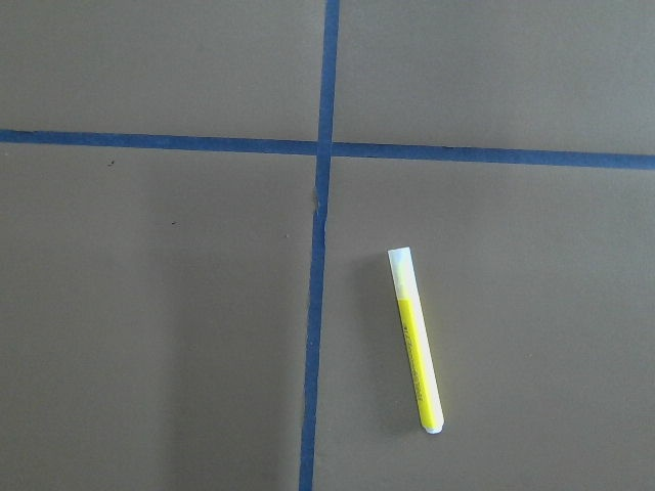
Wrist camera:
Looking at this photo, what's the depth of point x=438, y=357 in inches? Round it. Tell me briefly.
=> About 14 inches from the camera.
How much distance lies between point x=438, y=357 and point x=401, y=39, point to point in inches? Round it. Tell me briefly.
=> About 9 inches.
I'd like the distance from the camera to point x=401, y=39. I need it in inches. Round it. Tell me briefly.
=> 13 inches from the camera.
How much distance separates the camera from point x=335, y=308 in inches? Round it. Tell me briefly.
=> Roughly 14 inches.
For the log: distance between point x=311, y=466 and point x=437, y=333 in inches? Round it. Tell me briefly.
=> The distance is about 5 inches.
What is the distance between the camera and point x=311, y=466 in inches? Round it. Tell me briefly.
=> Looks like 14 inches.
